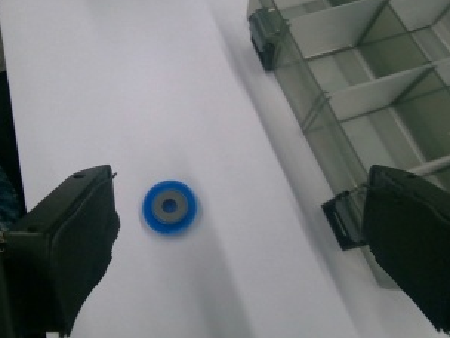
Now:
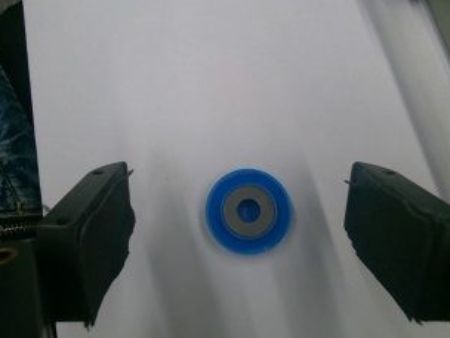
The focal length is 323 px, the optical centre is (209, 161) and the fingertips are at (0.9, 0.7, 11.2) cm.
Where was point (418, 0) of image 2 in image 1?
[269, 72]
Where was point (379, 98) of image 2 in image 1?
[250, 132]
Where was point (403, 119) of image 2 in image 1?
[266, 144]
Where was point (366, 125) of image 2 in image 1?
[243, 149]
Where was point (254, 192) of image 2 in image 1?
[172, 194]
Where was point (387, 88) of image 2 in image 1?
[255, 125]
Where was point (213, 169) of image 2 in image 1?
[146, 182]
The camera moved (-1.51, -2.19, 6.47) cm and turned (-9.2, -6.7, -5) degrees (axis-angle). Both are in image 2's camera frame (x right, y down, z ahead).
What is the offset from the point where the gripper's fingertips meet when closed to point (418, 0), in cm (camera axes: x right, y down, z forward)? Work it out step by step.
Same point in image 1: (269, 72)
Lens distortion: small
Corrected for the turn = (269, 72) rotated by (9.2, 6.7, 5) degrees = (325, 17)
Parallax in x = 325 - 418 = -93 px
Pixels from centre = 325 - 209 = 116 px
Depth = (focal length × move right - pixels from centre × move ahead) / parallax = (323 × (-1.51) - 116 × 6.47) / (-93) = (-487.73 - 750.52) / (-93) = -1238.25 / (-93) = 13.3 cm
Right of the camera = (x - centre x) × depth / focal length = (418 - 209) × 13.3 / 323 = 8.6 cm
Down from the camera = (y - centre y) × depth / focal length = (0 - 161) × 13.3 / 323 = -6.6 cm
From the fingertips = (right, down, depth) - fingertips = (8.6, -6.6, 13.3) - (0.9, 0.7, 11.2) = (7.7, -7.3, 2.1) cm
Is that point where the fingertips would close? no
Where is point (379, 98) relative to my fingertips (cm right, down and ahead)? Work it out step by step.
Same point in image 1: (250, 132)
Lens distortion: small
Corrected for the turn = (250, 132) rotated by (9.2, 6.7, 5) degrees = (296, 83)
Parallax in x = 296 - 379 = -83 px
Pixels from centre = 296 - 209 = 87 px
Depth = (focal length × move right - pixels from centre × move ahead) / parallax = (323 × (-1.51) - 87 × 6.47) / (-83) = (-487.73 - 562.89) / (-83) = -1050.62 / (-83) = 12.7 cm
Right of the camera = (x - centre x) × depth / focal length = (379 - 209) × 12.7 / 323 = 6.7 cm
Down from the camera = (y - centre y) × depth / focal length = (98 - 161) × 12.7 / 323 = -2.5 cm
From the fingertips = (right, down, depth) - fingertips = (6.7, -2.5, 12.7) - (0.9, 0.7, 11.2) = (5.8, -3.2, 1.5) cm
Is that point where the fingertips would close? no
